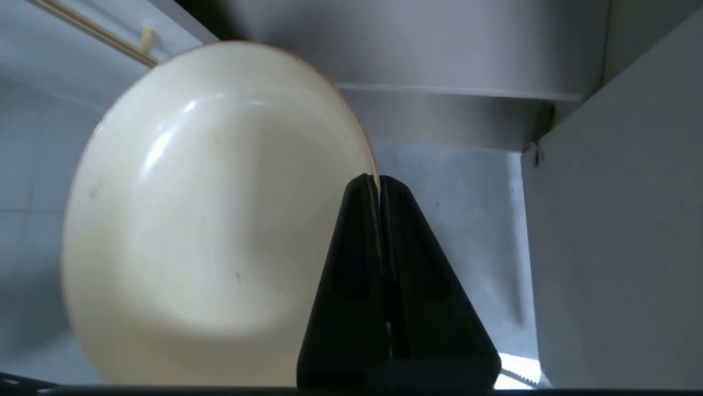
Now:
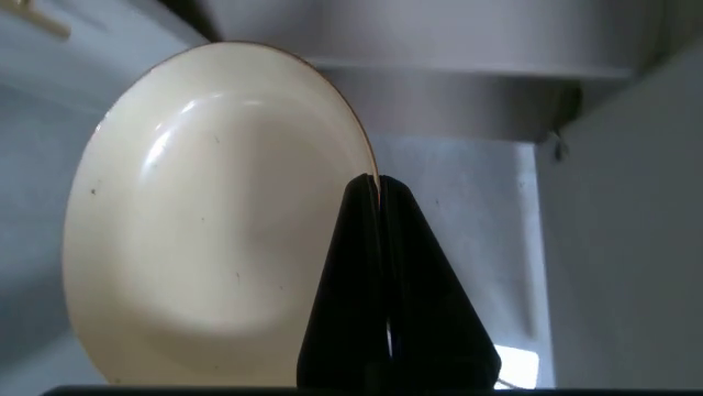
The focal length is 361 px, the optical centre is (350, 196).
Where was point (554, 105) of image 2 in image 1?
[536, 118]
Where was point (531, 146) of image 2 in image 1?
[518, 155]
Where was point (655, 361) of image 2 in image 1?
[598, 318]
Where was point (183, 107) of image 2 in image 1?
moved
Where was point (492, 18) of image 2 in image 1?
[474, 52]
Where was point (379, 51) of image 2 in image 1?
[385, 77]
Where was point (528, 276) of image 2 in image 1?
[519, 271]
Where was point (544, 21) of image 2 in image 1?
[514, 55]
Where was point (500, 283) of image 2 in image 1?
[493, 277]
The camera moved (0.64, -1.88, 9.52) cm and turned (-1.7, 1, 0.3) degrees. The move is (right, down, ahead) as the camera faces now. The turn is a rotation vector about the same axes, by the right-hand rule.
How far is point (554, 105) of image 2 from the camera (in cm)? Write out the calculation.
Match in image 1: (536, 118)
Lens distortion: small
Corrected for the turn = (536, 118) rotated by (1.7, -1, -0.3) degrees = (529, 106)
Disparity in x = 529 − 554 = -25 px
Pixels from centre = 529 − 350 = 179 px
Depth = (focal length × move right − pixels from centre × move ahead) / disparity = (361 × 0.64 − 179 × 9.52) / (-25) = (231.04 − 1704.08) / (-25) = -1473.04 / (-25) = 58.9 cm
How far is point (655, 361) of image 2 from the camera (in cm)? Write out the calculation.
Match in image 1: (598, 318)
Lens distortion: small
Corrected for the turn = (598, 318) rotated by (1.7, -1, -0.3) degrees = (587, 304)
Disparity in x = 587 − 655 = -68 px
Pixels from centre = 587 − 350 = 237 px
Depth = (focal length × move right − pixels from centre × move ahead) / disparity = (361 × 0.64 − 237 × 9.52) / (-68) = (231.04 − 2256.24) / (-68) = -2025.2 / (-68) = 29.8 cm
